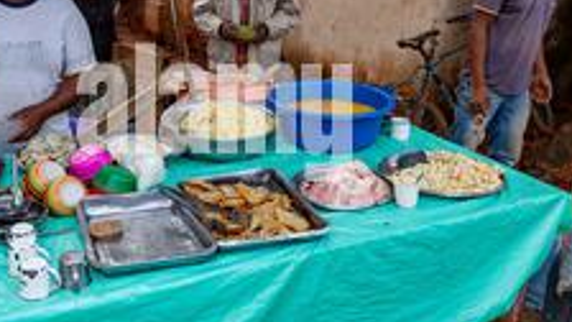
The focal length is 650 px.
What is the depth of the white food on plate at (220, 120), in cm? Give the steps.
Edge pixels: (180, 119), (273, 128)
Real size ≈ 38.9 cm
Size in the image = sqrt((273 - 180)^2 + (128 - 119)^2) = 93 px
Distance from the camera = focal length * real size / size in the image = 650 * 38.9 / 93 = 271.9 cm
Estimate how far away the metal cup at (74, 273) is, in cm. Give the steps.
Edge pixels: (74, 250), (74, 292)
Real size ≈ 11.8 cm
Size in the image = 292 - 250 = 42 px
Distance from the camera = focal length * real size / size in the image = 650 * 11.8 / 42 = 182.6 cm
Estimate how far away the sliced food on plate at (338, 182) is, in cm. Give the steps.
Edge pixels: (301, 193), (386, 182)
Real size ≈ 31.4 cm
Size in the image = sqrt((386 - 301)^2 + (193 - 182)^2) = 86 px
Distance from the camera = focal length * real size / size in the image = 650 * 31.4 / 86 = 237.3 cm
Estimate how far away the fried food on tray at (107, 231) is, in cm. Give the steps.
Edge pixels: (88, 231), (123, 229)
Real size ≈ 11.2 cm
Size in the image = sqrt((123 - 88)^2 + (231 - 229)^2) = 35 px
Distance from the camera = focal length * real size / size in the image = 650 * 11.2 / 35 = 208.0 cm
